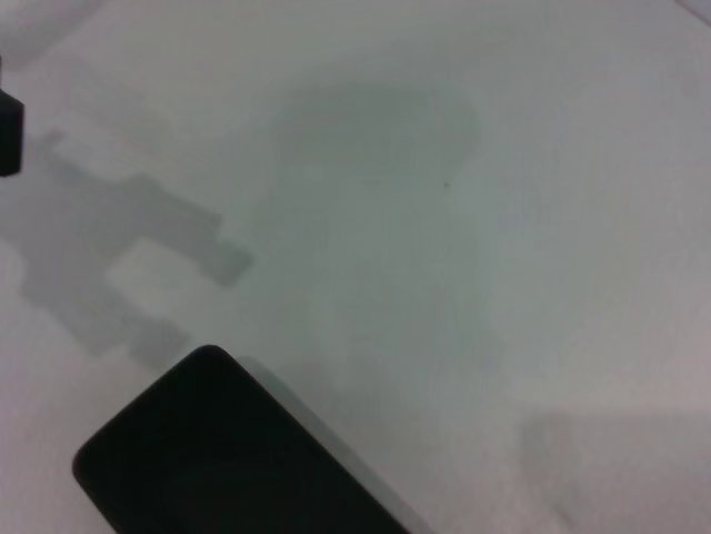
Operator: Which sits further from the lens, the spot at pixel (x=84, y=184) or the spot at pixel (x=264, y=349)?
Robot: the spot at pixel (x=84, y=184)
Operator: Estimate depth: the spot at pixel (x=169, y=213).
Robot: 332 mm
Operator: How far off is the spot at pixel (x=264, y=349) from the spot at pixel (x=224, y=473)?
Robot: 54 mm
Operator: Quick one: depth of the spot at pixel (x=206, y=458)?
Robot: 268 mm
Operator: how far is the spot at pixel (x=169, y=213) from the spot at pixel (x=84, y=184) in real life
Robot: 48 mm
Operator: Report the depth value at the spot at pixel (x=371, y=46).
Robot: 391 mm
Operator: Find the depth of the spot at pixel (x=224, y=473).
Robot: 266 mm
